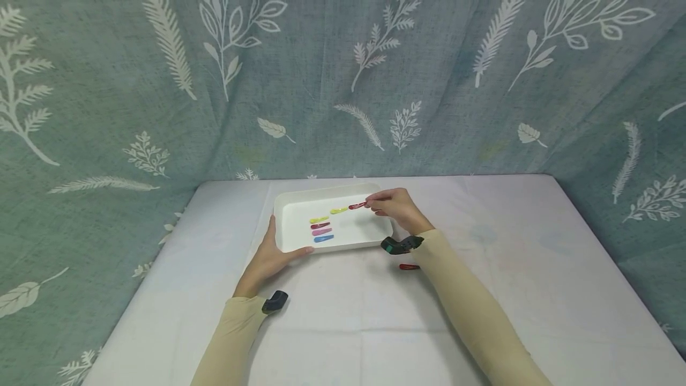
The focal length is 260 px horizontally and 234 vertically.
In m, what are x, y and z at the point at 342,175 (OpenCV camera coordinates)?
(-0.037, -0.054, 0.739)

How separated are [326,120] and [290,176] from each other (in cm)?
23.8

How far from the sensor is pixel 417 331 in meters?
0.464

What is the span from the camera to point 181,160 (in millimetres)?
630

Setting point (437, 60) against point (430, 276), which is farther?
point (437, 60)

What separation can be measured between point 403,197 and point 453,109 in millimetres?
257

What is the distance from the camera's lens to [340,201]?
676mm

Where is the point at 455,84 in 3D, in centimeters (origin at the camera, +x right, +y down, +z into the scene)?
(20.6, -24.9, 53.9)

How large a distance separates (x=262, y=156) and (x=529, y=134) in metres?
0.677

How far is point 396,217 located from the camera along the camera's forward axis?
0.502 metres

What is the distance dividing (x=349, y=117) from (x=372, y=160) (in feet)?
0.490

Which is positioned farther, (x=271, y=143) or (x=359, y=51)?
(x=271, y=143)

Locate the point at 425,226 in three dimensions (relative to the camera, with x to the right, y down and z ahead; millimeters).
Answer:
(127, 70, 473)

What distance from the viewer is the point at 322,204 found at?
67.4 centimetres

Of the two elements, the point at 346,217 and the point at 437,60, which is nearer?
the point at 437,60

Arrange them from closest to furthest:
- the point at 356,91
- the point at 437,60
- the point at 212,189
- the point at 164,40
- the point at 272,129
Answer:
the point at 164,40
the point at 437,60
the point at 356,91
the point at 272,129
the point at 212,189

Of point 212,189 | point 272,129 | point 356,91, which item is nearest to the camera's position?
point 356,91

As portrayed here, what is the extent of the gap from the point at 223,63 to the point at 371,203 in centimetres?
41.3

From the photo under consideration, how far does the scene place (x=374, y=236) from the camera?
0.604 meters

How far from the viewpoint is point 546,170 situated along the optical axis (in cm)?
70.1

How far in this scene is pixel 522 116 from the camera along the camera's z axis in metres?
0.592

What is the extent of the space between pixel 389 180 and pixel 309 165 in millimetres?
225

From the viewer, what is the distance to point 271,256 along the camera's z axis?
1.711ft
